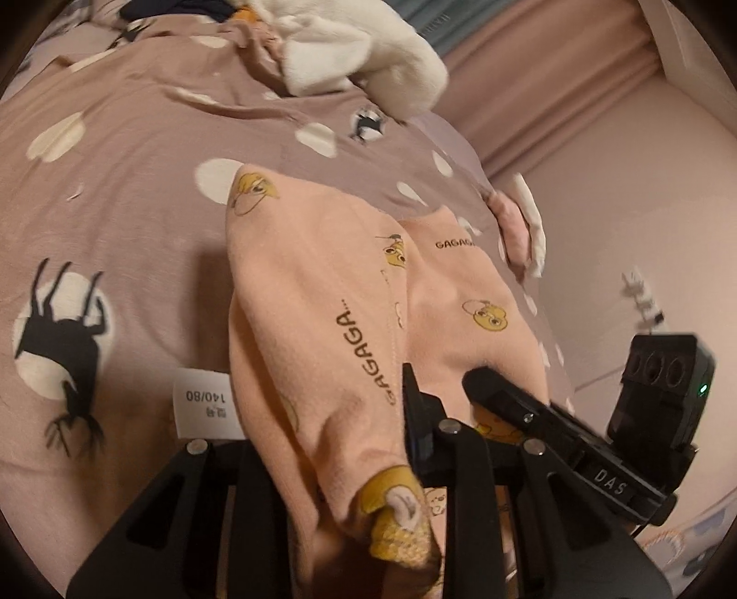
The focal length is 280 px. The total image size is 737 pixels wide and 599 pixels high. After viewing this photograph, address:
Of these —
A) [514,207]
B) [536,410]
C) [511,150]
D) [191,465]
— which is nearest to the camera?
[191,465]

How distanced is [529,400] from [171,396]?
18.6cm

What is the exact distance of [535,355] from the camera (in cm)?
14.8

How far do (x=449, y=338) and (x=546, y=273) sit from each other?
53.92 inches

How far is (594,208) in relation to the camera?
106.0 cm

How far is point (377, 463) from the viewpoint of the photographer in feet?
0.218

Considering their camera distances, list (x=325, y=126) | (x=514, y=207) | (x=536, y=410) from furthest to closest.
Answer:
1. (x=514, y=207)
2. (x=325, y=126)
3. (x=536, y=410)

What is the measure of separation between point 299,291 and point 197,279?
0.106 meters

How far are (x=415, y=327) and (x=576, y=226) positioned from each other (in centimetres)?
149.4

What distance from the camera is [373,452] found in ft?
0.228

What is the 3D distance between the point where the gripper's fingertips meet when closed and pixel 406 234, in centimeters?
9.7

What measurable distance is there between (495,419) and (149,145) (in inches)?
12.96

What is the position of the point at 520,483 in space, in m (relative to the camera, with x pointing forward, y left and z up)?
(0.062, -0.045, -0.054)

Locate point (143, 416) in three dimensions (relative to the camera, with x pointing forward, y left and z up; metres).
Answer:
(0.098, 0.112, -0.057)

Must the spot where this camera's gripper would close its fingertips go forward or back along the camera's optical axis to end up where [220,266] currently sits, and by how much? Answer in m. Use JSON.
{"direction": "forward", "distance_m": 0.042}

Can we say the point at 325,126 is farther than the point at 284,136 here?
Yes

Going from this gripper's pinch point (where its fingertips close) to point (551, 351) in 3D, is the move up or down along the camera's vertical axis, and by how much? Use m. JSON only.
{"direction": "down", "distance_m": 0.105}

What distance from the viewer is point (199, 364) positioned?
13.4 centimetres

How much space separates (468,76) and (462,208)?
966 millimetres

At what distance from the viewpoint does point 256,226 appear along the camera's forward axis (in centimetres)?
9.8

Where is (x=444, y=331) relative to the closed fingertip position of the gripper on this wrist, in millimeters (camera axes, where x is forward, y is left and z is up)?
(18, -41, 19)

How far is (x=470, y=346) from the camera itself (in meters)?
0.144

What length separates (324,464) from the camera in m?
0.067

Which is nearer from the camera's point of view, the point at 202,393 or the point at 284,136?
the point at 202,393

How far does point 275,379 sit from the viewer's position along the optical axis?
7.7 centimetres

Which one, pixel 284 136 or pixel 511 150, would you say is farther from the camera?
pixel 511 150

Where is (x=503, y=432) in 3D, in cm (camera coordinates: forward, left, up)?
(11.9, -6.7, -6.5)
